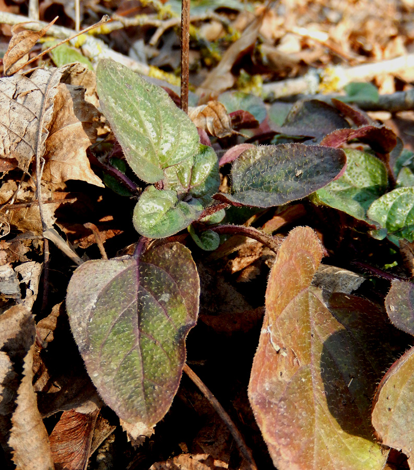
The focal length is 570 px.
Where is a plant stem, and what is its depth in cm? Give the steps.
Pixel: (249, 234)
Edges: (208, 227), (280, 243)
Span in pixels = √((280 - 208)² + (243 - 227)²) = 74 px
True span ≈ 1.9 cm
Depth = focal length × true span / span in pixels = 570 × 1.9 / 74 = 14.6 cm
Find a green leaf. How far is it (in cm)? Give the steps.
Pixel: (135, 327)
Edges: (129, 421), (144, 254)
Span in pixels = √((144 - 129)² + (421 - 254)²) = 168 px
True span ≈ 3.9 cm
Depth = focal length × true span / span in pixels = 570 × 3.9 / 168 = 13.2 cm
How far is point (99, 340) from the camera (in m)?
0.132
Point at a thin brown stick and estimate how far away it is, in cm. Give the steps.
Pixel: (64, 40)
Edges: (13, 72), (108, 16)
Span in pixels = √((108 - 13)² + (72 - 16)²) = 110 px
True span ≈ 3.0 cm
Depth = focal length × true span / span in pixels = 570 × 3.0 / 110 = 15.5 cm
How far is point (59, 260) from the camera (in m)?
0.157
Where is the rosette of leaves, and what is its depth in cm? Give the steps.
Pixel: (157, 150)
Edges: (109, 59), (190, 222)
Span in pixels = √((190 - 109)² + (222 - 59)²) = 182 px
True span ≈ 4.8 cm
Depth = focal length × true span / span in pixels = 570 × 4.8 / 182 = 15.0 cm
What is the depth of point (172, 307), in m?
0.135
